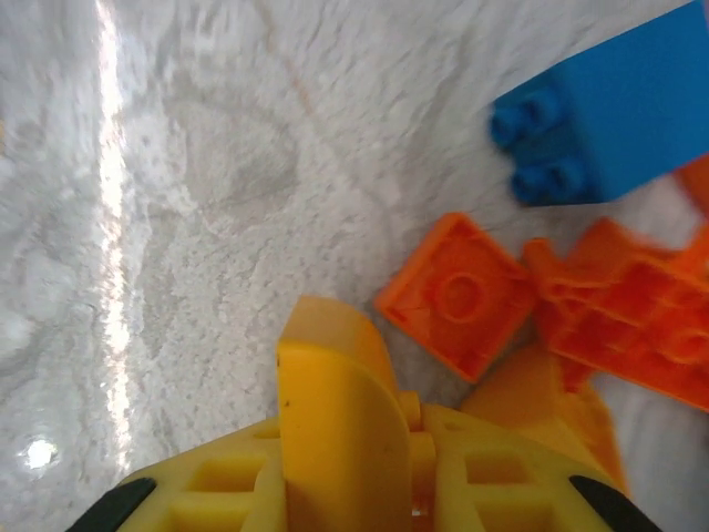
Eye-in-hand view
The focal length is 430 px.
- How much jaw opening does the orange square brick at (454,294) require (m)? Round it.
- around 0.03 meters
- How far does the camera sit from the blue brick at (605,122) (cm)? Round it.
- around 9 centimeters
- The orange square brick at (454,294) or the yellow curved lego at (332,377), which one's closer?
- the yellow curved lego
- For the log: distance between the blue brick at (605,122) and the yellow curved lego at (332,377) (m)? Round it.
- around 0.08 meters
